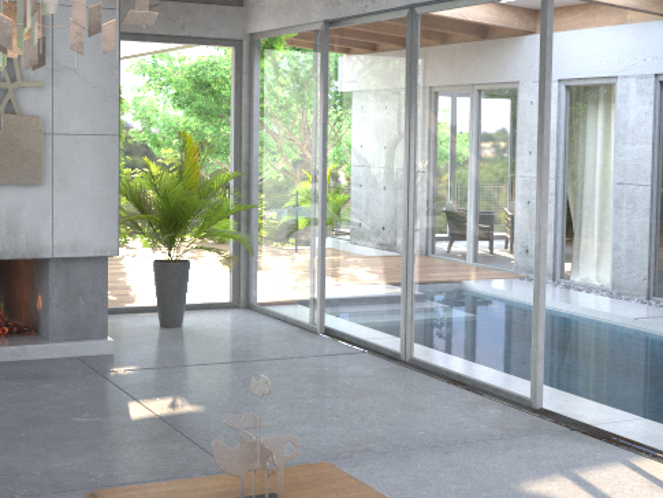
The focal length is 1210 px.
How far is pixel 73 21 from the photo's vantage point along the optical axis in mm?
3914

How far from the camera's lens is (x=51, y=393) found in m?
8.27

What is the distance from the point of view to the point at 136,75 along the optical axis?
11.8m

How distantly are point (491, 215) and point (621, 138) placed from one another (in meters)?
5.73

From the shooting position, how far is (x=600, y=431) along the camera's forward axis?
23.5ft

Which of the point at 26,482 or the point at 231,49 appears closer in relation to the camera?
the point at 26,482

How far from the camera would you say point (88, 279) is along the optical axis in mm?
9737

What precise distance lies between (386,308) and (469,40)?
2.40 meters

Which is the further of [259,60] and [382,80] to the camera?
[259,60]

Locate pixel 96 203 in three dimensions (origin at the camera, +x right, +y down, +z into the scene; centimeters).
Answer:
(-180, -36, 958)

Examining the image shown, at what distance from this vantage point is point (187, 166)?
11360 mm

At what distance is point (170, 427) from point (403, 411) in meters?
1.48

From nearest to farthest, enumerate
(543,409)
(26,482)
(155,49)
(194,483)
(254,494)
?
(254,494) < (194,483) < (26,482) < (543,409) < (155,49)

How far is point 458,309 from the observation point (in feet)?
28.5

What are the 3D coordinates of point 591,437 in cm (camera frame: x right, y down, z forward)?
(153, 111, 708)

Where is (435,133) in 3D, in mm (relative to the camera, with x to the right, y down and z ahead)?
(771, -857, 8942)

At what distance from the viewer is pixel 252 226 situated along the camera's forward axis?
12.2m

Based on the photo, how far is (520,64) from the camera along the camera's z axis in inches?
310

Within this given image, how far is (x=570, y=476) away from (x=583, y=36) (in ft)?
28.9

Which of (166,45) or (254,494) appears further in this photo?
(166,45)

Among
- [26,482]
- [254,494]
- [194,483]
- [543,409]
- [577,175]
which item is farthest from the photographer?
[577,175]

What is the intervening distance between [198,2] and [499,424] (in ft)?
20.2

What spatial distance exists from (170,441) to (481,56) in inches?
132
